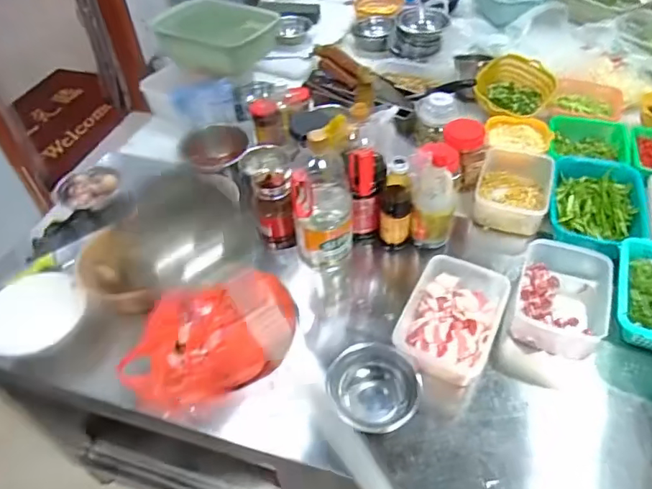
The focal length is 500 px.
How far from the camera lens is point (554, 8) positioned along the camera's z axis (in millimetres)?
1270

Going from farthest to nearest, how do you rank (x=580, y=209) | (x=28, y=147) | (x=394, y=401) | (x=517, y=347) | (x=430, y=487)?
(x=28, y=147)
(x=580, y=209)
(x=517, y=347)
(x=394, y=401)
(x=430, y=487)

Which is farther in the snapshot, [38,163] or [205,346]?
[38,163]

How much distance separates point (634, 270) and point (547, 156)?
0.31 meters

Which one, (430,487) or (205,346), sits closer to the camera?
(430,487)

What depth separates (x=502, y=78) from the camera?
1.30 meters

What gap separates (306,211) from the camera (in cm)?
92.5

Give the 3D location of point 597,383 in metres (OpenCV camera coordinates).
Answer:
(0.446, 0.229, 0.822)

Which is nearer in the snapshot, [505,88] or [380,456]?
[380,456]

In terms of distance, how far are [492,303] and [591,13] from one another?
1.16m

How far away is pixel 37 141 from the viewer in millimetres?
2437

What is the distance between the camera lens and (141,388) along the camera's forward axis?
82.0 cm

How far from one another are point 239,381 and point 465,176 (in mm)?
643

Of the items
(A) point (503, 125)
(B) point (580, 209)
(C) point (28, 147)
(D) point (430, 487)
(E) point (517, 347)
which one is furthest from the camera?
(C) point (28, 147)

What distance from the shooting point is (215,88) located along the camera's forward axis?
117.9 cm

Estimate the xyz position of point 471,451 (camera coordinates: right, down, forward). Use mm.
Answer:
(218, 311, 752)

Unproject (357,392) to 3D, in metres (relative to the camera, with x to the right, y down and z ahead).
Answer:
(0.053, 0.246, 0.835)

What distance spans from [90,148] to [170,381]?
6.675ft

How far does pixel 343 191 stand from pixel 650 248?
0.58 m

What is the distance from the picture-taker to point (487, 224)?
1.06m

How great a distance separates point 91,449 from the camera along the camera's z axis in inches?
52.38

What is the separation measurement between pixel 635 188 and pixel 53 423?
144.3 cm

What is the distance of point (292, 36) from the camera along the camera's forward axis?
1564mm
